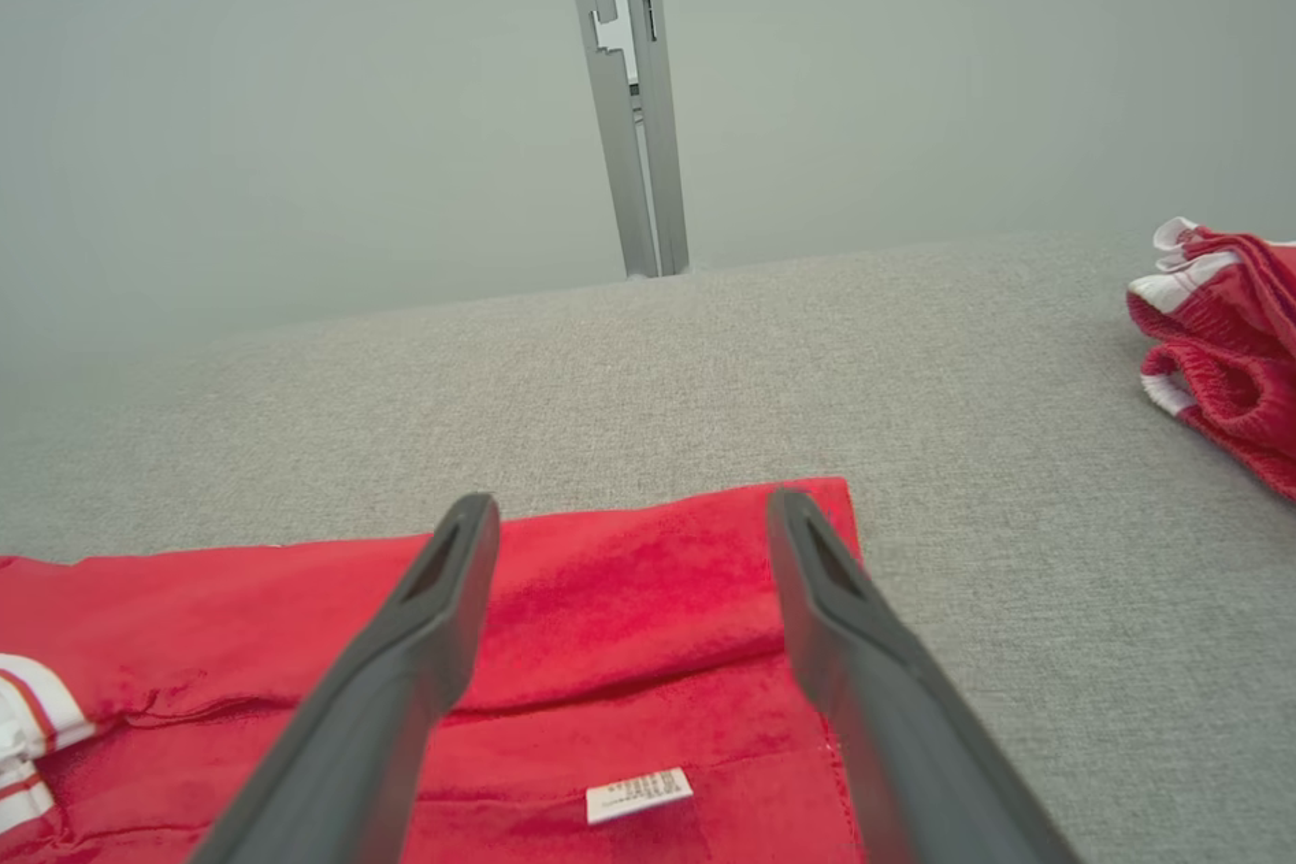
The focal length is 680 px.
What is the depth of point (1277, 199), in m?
0.666
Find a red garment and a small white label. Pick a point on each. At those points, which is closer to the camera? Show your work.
Red garment: pixel (630, 683), depth ~ 21.6 cm
Small white label: pixel (612, 800), depth ~ 16.8 cm
Compare the depths: 16.8 < 21.6
Answer: small white label
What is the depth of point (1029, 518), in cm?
24.5
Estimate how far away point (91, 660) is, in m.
0.251
